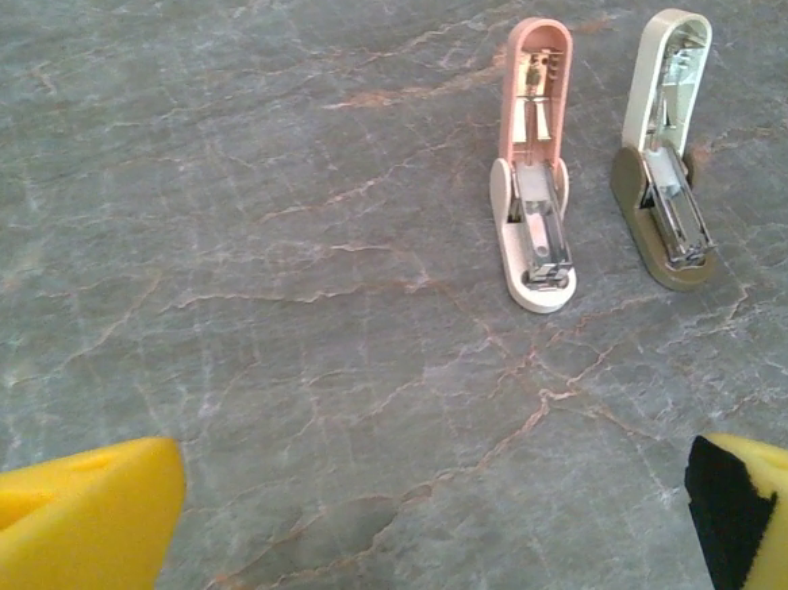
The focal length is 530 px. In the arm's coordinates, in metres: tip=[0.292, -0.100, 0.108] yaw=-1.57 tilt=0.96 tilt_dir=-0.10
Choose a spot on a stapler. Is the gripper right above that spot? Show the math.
Stapler: at (653, 178)
Where the gripper would land: (398, 509)
Offset right in the picture ~ 0.105 m
Offset up in the picture ~ 0.128 m
Picture right, in the arm's axes = (cos(yaw), sin(yaw)) = (cos(-1.57), sin(-1.57)) = (0.001, -1.000)
Picture up, in the arm's axes = (-sin(yaw), cos(yaw)) = (1.000, 0.001)
Move = offset right * picture right + offset up * picture up = 0.105 * (0.001, -1.000) + 0.128 * (1.000, 0.001) = (0.128, -0.105) m
New position = tip + move = (0.292, -0.100) + (0.128, -0.105) = (0.420, -0.205) m
Length of the move = sqrt(0.128**2 + (-0.105)**2) = 0.166 m
Lined up (within 0.02 m)? 0.166 >= 0.02, so no
